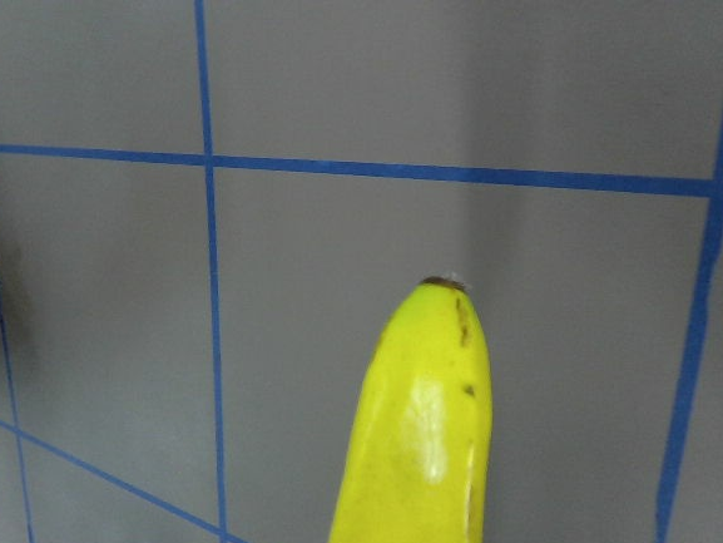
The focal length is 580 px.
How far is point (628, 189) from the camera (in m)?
0.349
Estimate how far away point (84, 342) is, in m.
0.693
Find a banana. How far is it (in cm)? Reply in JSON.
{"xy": [406, 533], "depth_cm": 13.3}
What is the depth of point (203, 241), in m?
0.549
